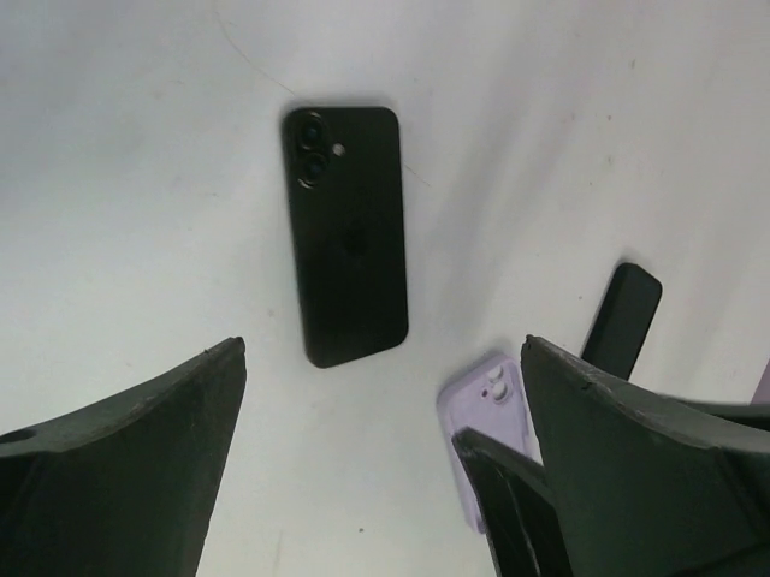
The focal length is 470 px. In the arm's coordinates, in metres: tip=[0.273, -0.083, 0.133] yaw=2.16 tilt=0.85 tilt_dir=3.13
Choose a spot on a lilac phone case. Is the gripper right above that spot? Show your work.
Lilac phone case: pixel (466, 403)
Spot straight below the gripper: (257, 277)
Gap right in the image: about 0.153 m
Gap up in the image: about -0.117 m
Image right, in the arm's axes = (cos(yaw), sin(yaw)) = (cos(2.16), sin(2.16)) = (-0.556, 0.831)
Image up, in the arm's axes = (-sin(yaw), cos(yaw)) = (-0.831, -0.556)
Move = gap right * image right + gap up * image up = 0.153 * (-0.556, 0.831) + (-0.117) * (-0.831, -0.556) = (0.012, 0.192) m
Target = tip + move = (0.273, -0.083) + (0.012, 0.192) = (0.285, 0.109) m
Distance to move = sqrt(0.012^2 + 0.192^2) = 0.192 m
Lined up (within 0.02 m)? 0.192 >= 0.02, so no
